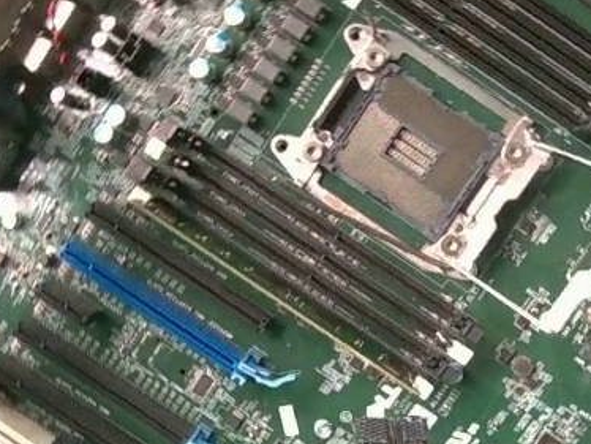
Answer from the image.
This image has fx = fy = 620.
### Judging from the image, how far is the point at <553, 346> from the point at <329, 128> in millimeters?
134

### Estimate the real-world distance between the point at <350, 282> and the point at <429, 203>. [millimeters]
47

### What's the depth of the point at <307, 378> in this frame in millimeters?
271

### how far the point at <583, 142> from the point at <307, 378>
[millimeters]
155

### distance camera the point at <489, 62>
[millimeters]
253

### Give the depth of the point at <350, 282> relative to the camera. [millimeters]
263

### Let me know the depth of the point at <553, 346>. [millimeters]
256

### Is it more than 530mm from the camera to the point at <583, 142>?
No

